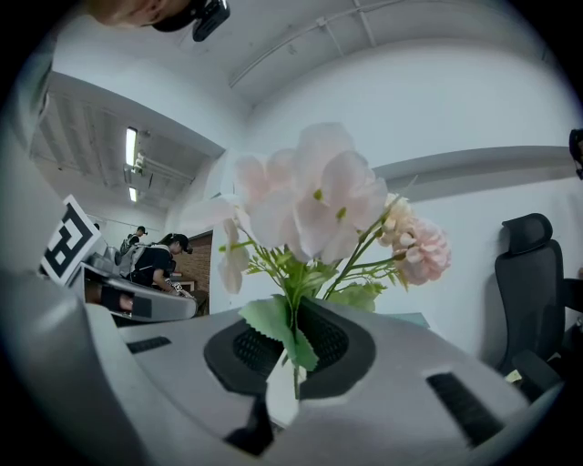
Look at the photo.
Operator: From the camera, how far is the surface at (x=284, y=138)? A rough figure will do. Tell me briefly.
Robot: Depth: 3 feet.
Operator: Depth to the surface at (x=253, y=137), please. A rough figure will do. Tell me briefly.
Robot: 4 feet, roughly.
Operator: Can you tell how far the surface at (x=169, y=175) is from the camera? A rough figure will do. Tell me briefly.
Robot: Roughly 8 feet.
